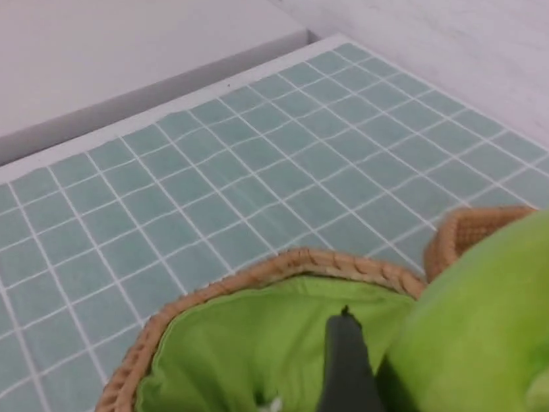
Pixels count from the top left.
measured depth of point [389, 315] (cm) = 28
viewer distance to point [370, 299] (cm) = 30
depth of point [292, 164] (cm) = 60
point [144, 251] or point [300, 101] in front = point [144, 251]
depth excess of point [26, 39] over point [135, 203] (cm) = 31
